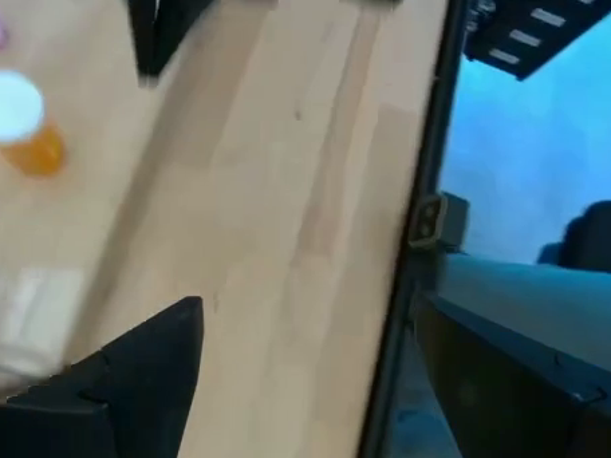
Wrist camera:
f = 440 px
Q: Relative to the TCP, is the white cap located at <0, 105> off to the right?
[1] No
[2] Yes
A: 1
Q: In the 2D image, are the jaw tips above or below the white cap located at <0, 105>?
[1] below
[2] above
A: 1
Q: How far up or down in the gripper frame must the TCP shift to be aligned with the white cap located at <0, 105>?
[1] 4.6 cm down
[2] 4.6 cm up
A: 2
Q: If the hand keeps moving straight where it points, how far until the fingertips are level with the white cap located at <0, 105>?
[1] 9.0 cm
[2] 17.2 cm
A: 2
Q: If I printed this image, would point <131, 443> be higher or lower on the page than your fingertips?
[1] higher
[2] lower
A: 2
